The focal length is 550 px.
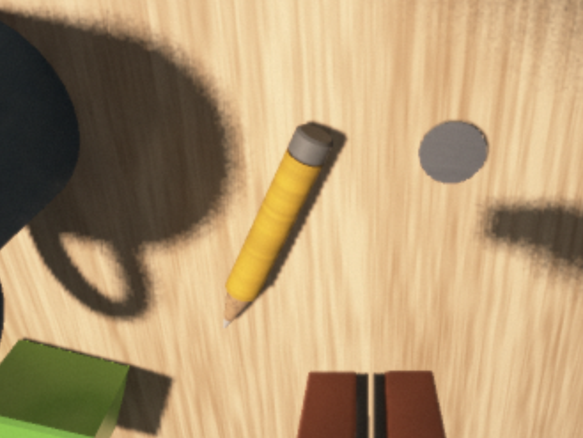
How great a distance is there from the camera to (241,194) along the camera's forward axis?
0.190 meters

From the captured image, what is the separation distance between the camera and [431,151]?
0.565 ft

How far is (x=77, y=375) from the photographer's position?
0.225 metres

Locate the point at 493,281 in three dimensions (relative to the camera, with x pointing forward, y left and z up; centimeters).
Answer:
(19.7, -7.5, -2.3)

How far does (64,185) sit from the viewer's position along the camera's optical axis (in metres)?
0.193

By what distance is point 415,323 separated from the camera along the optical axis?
8.30 inches

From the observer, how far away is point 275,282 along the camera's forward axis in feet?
0.682

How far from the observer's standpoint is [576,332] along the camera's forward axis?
0.205 metres

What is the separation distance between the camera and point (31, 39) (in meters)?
0.172
